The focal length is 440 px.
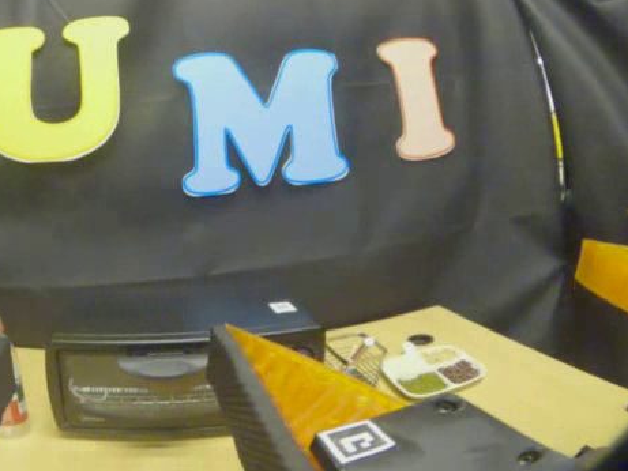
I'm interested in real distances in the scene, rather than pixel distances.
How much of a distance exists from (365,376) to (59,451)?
1.526 feet

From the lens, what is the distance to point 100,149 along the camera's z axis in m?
0.772

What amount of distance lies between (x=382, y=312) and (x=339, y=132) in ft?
1.620

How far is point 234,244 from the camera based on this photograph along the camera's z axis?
913 millimetres

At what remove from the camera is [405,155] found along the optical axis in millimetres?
1042

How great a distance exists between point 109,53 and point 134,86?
9.8 centimetres

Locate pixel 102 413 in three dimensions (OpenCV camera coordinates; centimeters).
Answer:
(-24.7, 29.2, 51.0)

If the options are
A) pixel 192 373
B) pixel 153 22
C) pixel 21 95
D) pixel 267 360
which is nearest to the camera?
pixel 267 360

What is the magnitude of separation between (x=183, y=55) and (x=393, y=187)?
59.4cm

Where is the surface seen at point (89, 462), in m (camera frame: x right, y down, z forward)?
(-0.246, 0.376, 0.479)

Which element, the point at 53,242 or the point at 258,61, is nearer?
the point at 53,242

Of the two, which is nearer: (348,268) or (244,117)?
(244,117)

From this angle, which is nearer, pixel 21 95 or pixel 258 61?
pixel 21 95

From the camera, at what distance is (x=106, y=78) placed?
2.468 feet

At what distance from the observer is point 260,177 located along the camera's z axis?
91.4cm

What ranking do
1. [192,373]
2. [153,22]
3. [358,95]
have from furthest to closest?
1. [358,95]
2. [153,22]
3. [192,373]

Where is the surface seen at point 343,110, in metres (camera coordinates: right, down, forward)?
(0.081, -0.309, 0.973)

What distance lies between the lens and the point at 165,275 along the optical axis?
869mm

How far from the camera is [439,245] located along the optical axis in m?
1.119

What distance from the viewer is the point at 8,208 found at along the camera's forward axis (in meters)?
0.714

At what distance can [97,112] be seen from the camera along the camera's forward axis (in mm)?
755

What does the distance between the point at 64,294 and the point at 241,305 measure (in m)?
0.426

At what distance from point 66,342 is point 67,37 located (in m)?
0.711
